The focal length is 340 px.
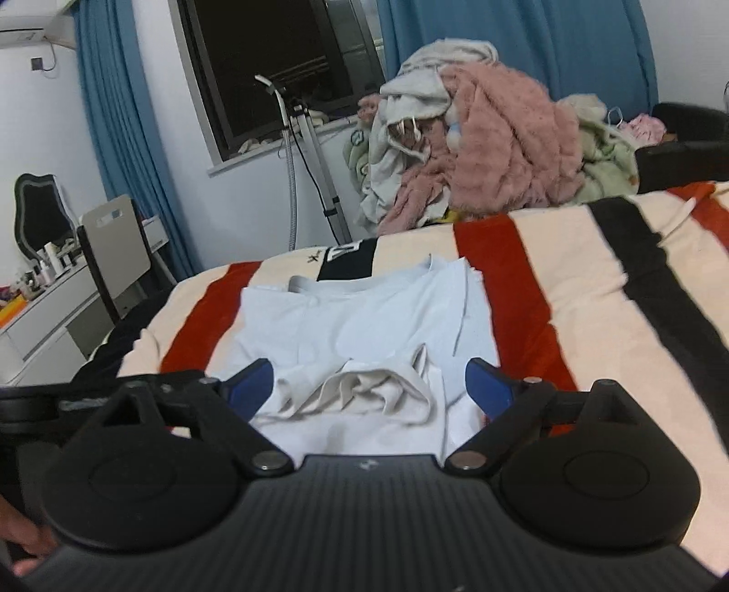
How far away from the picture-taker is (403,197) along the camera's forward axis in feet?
3.49

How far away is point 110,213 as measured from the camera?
3.372 ft

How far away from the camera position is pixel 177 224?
66.19 inches

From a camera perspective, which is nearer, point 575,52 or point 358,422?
point 358,422

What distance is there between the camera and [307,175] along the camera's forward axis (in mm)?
1409

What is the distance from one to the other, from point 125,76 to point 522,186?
2.05 metres

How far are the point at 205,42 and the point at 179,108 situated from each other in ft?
1.33

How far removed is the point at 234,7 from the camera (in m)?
1.24

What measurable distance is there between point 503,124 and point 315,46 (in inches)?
44.45

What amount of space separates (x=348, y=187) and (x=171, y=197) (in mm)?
1042

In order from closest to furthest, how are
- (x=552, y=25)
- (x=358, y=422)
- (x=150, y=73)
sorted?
(x=358, y=422) < (x=552, y=25) < (x=150, y=73)

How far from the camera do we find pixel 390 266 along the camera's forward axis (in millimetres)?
460

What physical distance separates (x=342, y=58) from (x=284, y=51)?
1.015 feet

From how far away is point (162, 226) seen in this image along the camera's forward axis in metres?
1.61

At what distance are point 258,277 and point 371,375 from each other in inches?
13.98

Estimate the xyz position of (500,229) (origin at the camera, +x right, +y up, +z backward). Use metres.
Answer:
(0.183, 0.077, -0.450)

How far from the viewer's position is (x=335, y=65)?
1.44 m

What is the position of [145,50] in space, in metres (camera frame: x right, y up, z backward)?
(-1.286, 1.332, -1.252)

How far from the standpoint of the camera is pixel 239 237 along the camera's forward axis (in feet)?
5.78

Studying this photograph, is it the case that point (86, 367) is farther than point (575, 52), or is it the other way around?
point (575, 52)

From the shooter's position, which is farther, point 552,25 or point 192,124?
point 192,124

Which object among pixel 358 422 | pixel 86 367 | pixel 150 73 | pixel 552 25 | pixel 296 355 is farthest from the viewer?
pixel 150 73

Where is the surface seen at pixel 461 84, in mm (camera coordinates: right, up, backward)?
(270, 591, -851)
